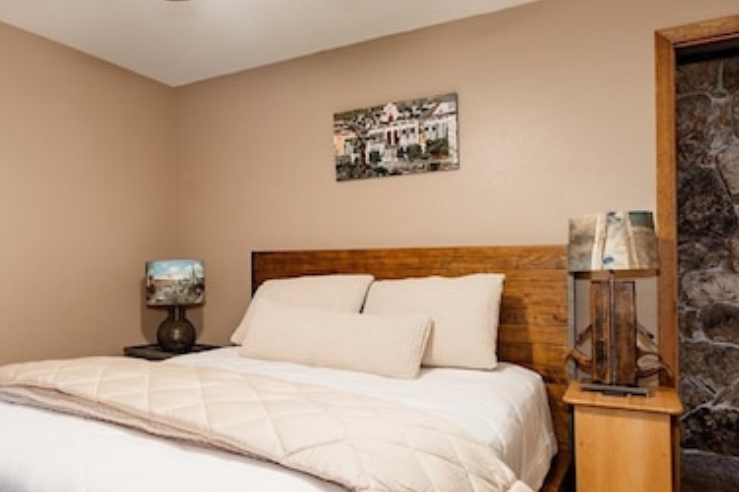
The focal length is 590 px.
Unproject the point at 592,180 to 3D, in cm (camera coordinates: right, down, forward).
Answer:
(103, -31, 300)

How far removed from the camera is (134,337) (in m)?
3.71

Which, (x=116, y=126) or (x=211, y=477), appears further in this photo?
(x=116, y=126)

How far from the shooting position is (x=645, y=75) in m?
2.94

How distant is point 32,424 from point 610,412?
1952 mm

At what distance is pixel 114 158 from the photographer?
11.7ft

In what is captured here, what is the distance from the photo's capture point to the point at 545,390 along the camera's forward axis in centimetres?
287

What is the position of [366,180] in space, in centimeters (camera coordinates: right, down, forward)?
(-4, -38, 346)

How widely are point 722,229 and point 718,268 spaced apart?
0.75 feet

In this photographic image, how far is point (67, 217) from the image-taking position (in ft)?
10.6

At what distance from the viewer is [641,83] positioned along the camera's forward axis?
2941mm

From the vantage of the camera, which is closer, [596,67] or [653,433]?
[653,433]

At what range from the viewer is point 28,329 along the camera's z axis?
2992 mm

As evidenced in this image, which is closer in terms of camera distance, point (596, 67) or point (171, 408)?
point (171, 408)

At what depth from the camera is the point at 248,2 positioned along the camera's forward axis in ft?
9.48

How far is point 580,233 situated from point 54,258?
273 centimetres

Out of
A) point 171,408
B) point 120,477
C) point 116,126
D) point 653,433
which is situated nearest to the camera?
point 120,477

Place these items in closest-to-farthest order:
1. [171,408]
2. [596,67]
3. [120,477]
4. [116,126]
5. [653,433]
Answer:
1. [120,477]
2. [171,408]
3. [653,433]
4. [596,67]
5. [116,126]

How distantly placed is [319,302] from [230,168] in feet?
4.57

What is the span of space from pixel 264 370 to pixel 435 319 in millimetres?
805

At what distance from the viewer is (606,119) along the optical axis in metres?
2.99

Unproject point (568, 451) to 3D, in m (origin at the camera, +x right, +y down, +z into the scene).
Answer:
(0.91, 0.96, 2.92)

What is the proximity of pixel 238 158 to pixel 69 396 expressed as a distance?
249 cm
